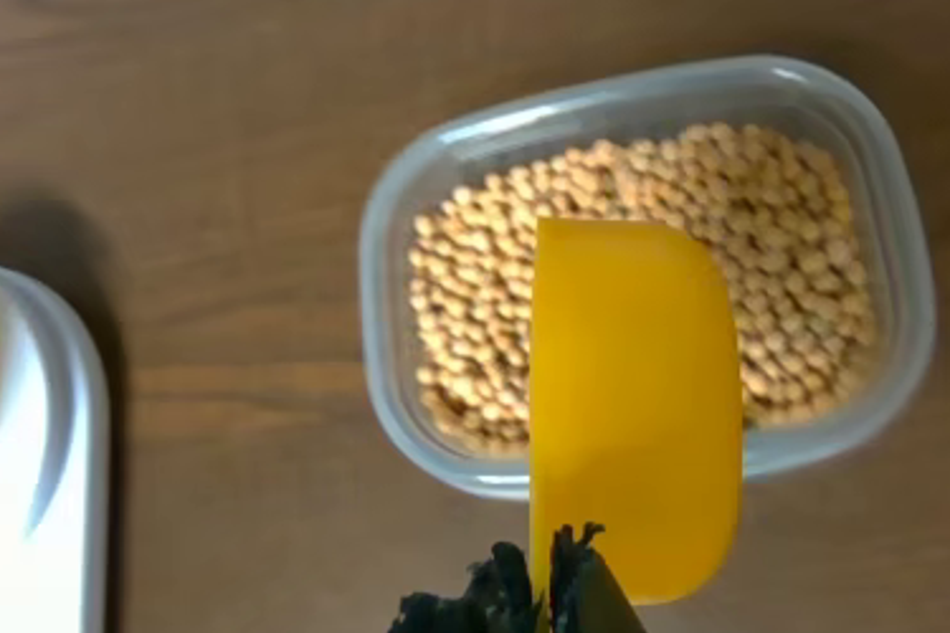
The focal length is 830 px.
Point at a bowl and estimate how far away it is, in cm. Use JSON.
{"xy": [781, 92], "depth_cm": 23.8}
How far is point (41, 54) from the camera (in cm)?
40.6
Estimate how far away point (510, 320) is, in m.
0.263
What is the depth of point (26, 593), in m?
0.320
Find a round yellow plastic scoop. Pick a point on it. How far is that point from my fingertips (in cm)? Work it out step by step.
Where the fingertips would meet: pixel (514, 629), depth ≈ 9.5 cm
Round yellow plastic scoop: pixel (634, 340), depth ≈ 11.6 cm
Ahead = object depth - fingertip depth = 11.6 - 9.5 = 2.1 cm
Right of the fingertips ≈ 1.7 cm
Down from the fingertips ≈ -3.3 cm
Distance = sqrt(ahead^2 + right^2 + down^2) = sqrt(2.1^2 + 1.7^2 + (-3.3)^2) = 4.3 cm
